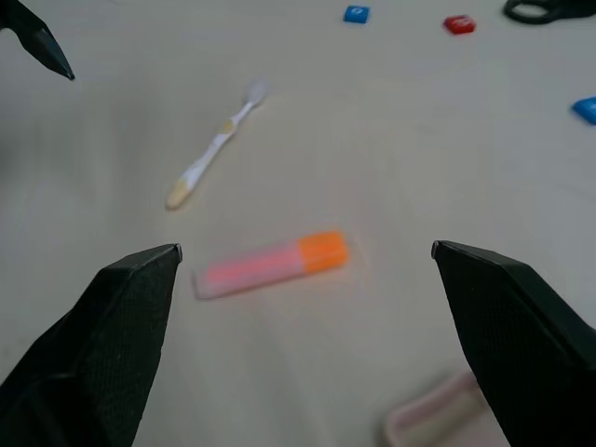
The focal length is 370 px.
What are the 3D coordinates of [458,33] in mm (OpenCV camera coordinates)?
(198, -227, 435)

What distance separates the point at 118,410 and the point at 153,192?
0.841 feet

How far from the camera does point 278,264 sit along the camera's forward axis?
0.827ft

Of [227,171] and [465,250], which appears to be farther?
[227,171]

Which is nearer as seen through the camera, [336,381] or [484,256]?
[484,256]

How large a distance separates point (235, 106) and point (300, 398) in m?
0.269

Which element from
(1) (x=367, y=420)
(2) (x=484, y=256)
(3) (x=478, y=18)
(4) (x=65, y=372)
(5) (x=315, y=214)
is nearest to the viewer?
(4) (x=65, y=372)

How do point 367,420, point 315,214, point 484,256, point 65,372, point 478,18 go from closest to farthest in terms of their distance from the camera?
point 65,372 → point 484,256 → point 367,420 → point 315,214 → point 478,18

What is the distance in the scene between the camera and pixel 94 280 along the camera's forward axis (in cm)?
7.2

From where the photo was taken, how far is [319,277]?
24.9 centimetres

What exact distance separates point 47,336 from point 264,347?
175mm

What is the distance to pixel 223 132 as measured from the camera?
1.101ft

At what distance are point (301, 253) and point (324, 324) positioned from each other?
0.051m

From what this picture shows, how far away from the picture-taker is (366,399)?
0.204 metres

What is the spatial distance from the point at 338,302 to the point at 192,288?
9.8 centimetres

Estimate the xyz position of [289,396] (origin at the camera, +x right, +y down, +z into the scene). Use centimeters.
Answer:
(-0.2, 9.9, 20.8)

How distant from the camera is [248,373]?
0.216 m

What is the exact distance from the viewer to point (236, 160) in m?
0.320

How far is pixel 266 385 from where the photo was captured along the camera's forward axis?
0.212 meters

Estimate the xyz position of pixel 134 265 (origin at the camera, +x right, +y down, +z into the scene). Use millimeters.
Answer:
(-33, 9, 77)

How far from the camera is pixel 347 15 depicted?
1.474ft

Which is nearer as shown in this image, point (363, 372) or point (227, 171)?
point (363, 372)

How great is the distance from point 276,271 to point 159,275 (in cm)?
16.3
